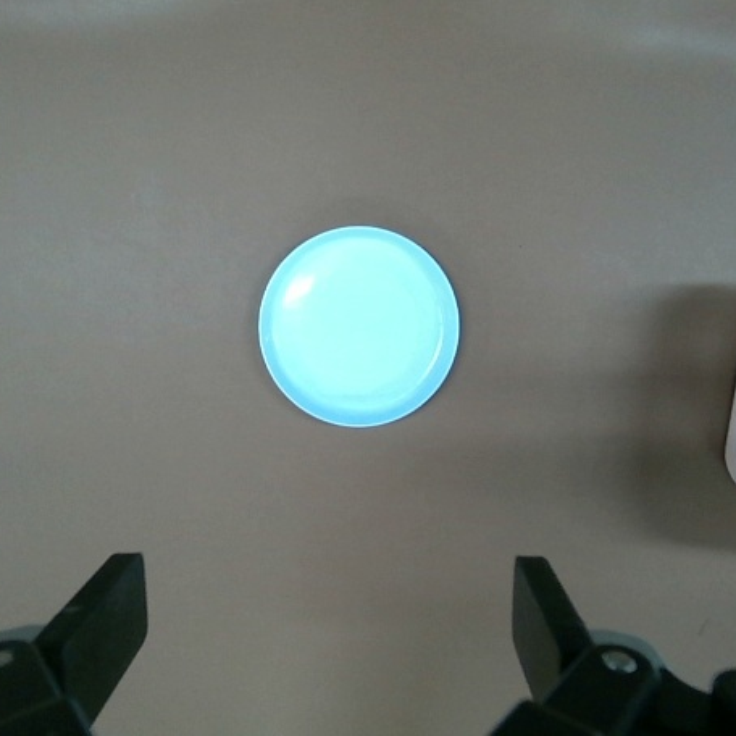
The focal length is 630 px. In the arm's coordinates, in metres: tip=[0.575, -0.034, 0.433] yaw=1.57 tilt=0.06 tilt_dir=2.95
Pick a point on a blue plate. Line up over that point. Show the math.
Blue plate: pixel (359, 326)
Where the gripper would land: (353, 408)
Offset right in the picture: about 0.006 m
Offset up in the picture: about 0.077 m
Picture right, in the arm's axes = (cos(yaw), sin(yaw)) = (cos(1.57), sin(1.57)) = (0.001, 1.000)
Picture up, in the arm's axes = (-sin(yaw), cos(yaw)) = (-1.000, 0.001)
Move = offset right * picture right + offset up * picture up = 0.006 * (0.001, 1.000) + 0.077 * (-1.000, 0.001) = (-0.077, 0.006) m
Goal = tip + move = (0.575, -0.034) + (-0.077, 0.006) = (0.498, -0.028) m
Distance to move = sqrt((-0.077)^2 + 0.006^2) = 0.077 m
Already lined up (within 0.02 m)? 0.077 >= 0.02, so no
